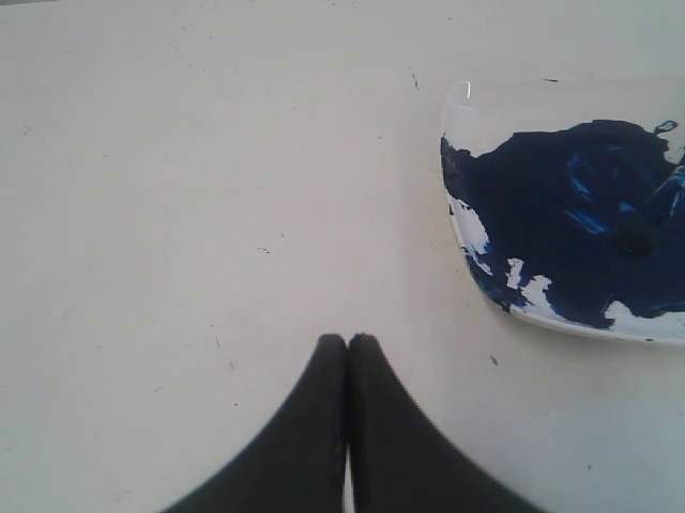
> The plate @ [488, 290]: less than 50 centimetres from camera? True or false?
true
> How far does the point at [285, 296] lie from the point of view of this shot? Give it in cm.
Its depth is about 29.4 centimetres.
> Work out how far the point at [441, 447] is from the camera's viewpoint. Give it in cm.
Around 7.5 centimetres.
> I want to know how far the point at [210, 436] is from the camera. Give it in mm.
Its depth is about 240 millimetres.
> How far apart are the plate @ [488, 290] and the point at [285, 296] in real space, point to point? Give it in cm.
11.0 centimetres or so.
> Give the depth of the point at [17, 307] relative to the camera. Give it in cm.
It's about 29.7 centimetres away.
